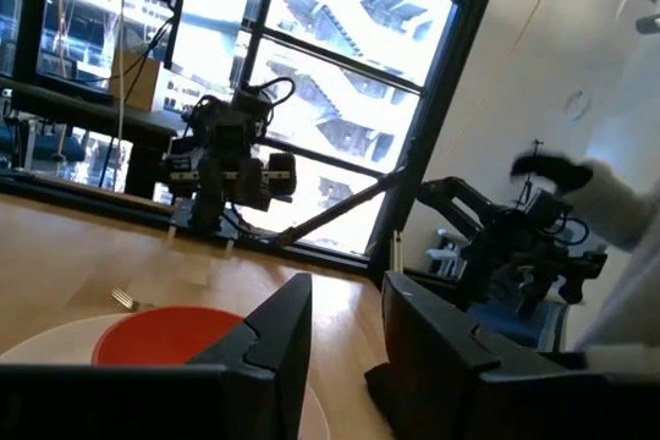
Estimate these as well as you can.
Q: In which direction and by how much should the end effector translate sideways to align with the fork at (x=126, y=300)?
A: Left: 9.2 inches
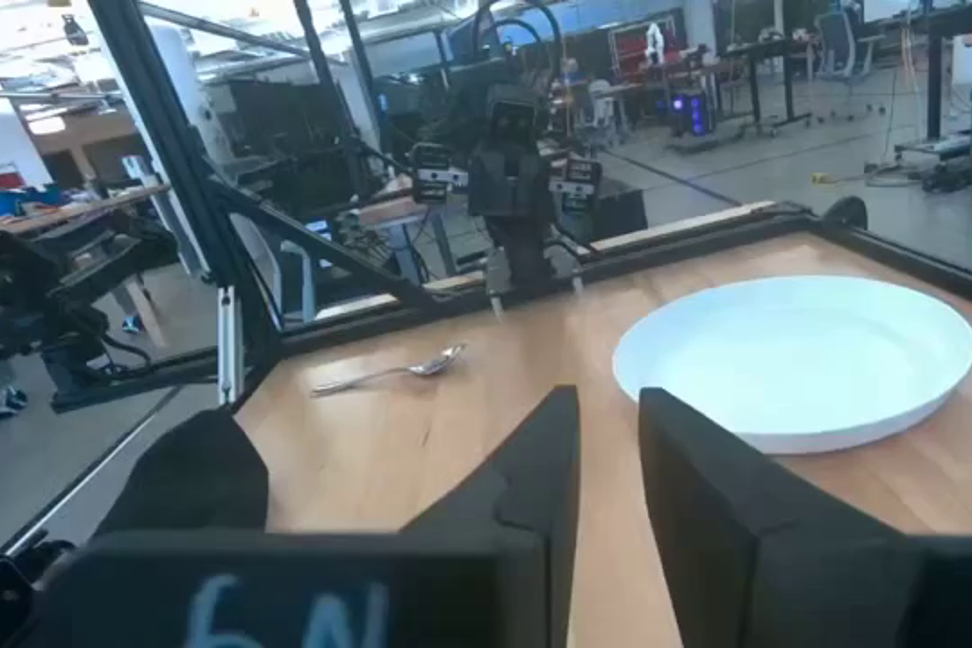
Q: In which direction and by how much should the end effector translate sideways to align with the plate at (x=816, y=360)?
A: Right: 7.6 inches
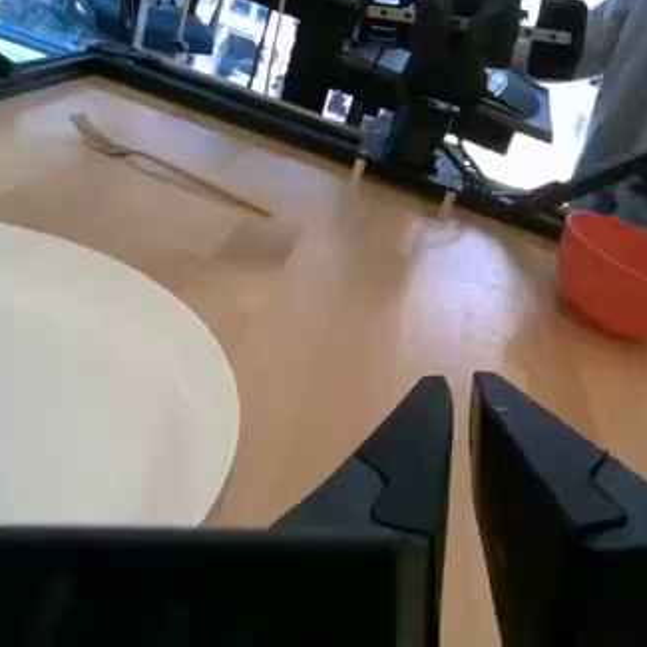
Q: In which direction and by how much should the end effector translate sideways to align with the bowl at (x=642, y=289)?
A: Right: 7.1 inches
